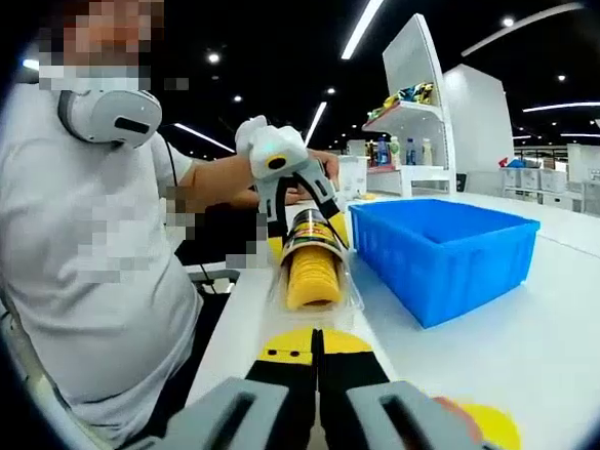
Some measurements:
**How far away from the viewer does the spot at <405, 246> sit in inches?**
6.3 inches

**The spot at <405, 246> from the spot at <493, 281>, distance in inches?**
3.8 inches

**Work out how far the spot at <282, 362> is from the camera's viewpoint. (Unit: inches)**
2.8 inches

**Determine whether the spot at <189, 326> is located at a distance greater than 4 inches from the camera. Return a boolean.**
True

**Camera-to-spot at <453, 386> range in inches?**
3.0 inches

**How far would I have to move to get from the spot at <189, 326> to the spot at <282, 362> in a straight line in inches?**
9.3 inches

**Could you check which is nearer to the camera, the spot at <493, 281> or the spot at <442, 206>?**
The spot at <493, 281>

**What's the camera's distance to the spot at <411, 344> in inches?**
4.9 inches

